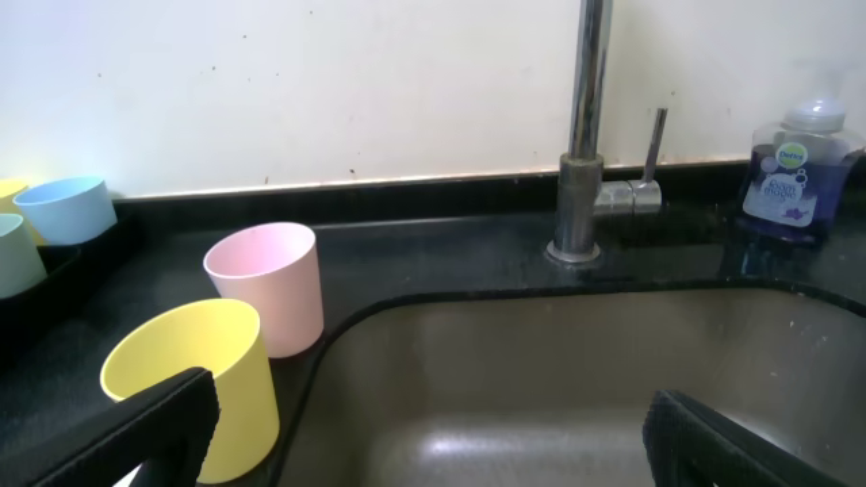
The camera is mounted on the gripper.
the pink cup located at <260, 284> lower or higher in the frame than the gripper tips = higher
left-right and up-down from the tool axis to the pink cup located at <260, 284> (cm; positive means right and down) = -11.7, 8.4
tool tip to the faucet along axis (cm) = 29.4
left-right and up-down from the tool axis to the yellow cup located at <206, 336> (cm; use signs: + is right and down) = -13.7, 9.5
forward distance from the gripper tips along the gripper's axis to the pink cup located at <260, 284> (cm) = 17.4
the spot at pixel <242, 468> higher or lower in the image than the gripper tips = lower
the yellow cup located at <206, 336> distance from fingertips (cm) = 21.5
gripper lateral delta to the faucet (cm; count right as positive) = 13.1
